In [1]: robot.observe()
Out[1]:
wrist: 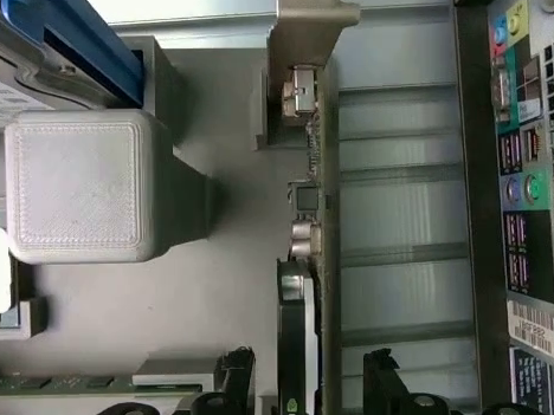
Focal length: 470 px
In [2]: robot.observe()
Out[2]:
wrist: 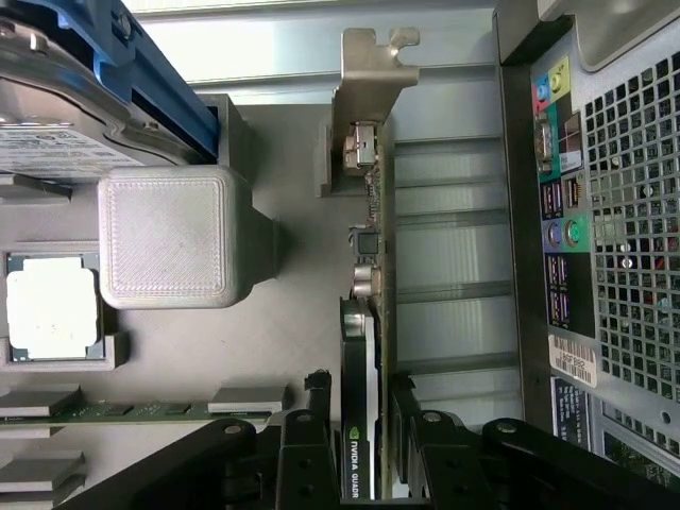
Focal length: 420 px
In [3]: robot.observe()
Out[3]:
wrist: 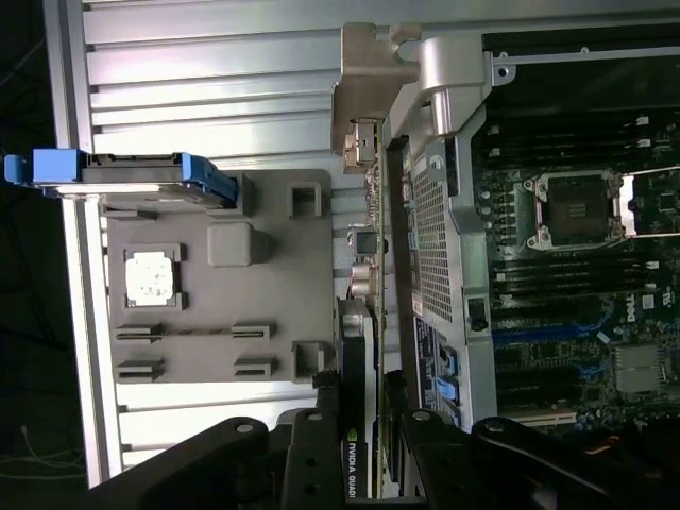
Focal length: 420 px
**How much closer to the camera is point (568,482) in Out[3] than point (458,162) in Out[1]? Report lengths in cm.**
14.8 cm

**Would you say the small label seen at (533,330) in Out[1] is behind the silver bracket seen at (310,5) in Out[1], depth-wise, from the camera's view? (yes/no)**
Yes

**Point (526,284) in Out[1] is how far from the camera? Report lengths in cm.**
Approx. 19.6 cm

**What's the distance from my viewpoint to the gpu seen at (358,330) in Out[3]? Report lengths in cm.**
Approx. 14.8 cm

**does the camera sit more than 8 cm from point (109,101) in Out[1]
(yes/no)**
Yes

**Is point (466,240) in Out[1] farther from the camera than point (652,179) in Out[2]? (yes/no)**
Yes

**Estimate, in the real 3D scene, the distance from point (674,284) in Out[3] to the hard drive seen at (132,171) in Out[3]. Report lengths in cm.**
Approx. 48.9 cm

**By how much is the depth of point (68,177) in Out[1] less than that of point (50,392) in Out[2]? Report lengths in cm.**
13.1 cm

